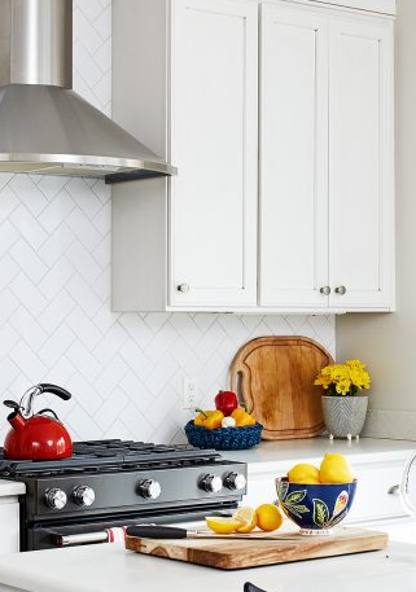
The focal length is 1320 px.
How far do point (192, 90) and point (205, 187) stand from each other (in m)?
0.32

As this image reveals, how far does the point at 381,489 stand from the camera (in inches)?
178

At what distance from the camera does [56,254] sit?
4.48 meters

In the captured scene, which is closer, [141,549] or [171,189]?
[141,549]

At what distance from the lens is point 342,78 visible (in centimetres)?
487

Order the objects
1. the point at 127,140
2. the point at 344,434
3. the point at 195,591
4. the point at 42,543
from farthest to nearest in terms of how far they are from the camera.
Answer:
the point at 344,434, the point at 127,140, the point at 42,543, the point at 195,591

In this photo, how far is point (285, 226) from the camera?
4662mm

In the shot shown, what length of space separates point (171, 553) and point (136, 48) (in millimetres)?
2512

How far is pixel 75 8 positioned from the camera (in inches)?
179

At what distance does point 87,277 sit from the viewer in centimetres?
456

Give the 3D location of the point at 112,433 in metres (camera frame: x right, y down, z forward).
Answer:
(-0.33, 0.48, 4.58)

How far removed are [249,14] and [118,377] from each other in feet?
4.32

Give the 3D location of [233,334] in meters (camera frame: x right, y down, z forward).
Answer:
(0.10, 0.15, 4.96)

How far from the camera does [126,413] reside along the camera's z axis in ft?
15.2

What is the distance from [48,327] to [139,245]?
1.35 ft

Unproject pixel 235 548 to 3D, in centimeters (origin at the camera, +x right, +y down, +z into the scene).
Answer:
(5, 44, 229)

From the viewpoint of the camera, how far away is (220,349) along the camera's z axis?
492 cm

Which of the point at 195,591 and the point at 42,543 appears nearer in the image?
the point at 195,591

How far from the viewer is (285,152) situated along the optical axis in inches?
184

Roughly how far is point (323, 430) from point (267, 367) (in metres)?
0.37

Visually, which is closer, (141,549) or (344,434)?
(141,549)

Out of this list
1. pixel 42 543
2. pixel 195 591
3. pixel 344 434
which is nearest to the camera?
pixel 195 591

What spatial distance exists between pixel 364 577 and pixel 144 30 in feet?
8.83
